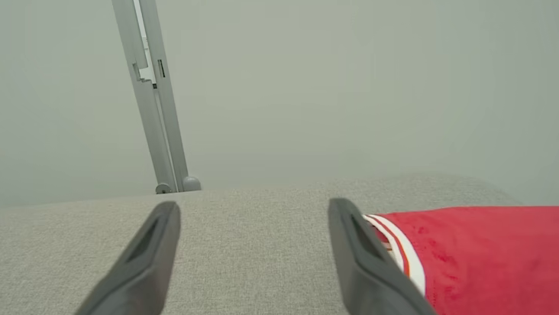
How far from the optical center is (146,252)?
8.5cm

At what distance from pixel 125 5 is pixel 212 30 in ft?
0.549

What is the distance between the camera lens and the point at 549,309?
234 mm

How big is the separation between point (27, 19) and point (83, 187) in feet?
1.193

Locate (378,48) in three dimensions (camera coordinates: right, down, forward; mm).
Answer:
(190, -210, 765)

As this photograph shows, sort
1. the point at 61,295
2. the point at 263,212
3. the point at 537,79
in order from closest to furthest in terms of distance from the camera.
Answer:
the point at 61,295 → the point at 263,212 → the point at 537,79

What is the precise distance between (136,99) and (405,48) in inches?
21.47

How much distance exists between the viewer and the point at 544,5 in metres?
0.757

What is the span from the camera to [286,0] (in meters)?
0.717

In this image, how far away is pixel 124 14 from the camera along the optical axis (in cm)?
69.4

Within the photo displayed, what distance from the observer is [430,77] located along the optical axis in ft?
2.610

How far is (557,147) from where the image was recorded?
0.878m

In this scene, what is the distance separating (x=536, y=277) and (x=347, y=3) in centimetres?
59.9

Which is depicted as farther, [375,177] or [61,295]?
[375,177]

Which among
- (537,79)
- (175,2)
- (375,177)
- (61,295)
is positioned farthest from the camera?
(537,79)

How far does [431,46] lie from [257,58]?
0.338 meters

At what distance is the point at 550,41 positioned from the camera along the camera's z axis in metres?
0.784

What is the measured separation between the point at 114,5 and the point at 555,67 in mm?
870

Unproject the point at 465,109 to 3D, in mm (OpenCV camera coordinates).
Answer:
(384, -98, 828)

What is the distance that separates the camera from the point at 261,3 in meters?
0.716

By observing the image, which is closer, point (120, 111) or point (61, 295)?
point (61, 295)

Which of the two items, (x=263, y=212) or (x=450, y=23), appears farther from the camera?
(x=450, y=23)

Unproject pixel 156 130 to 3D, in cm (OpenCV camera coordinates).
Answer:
(-26.3, -5.9, 78.7)
